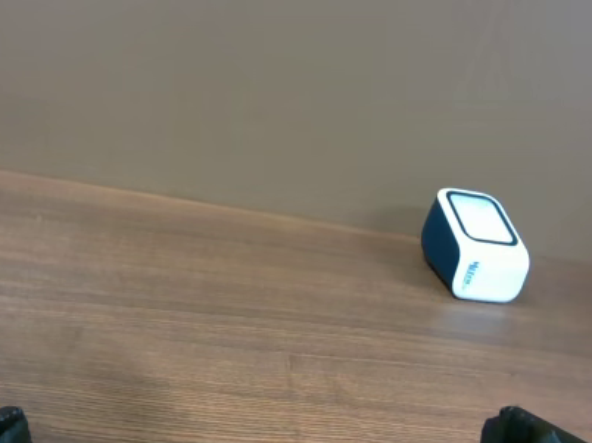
### Not the length, the width: how wide is the white barcode scanner, in centimetres? Round it.
Around 12 centimeters

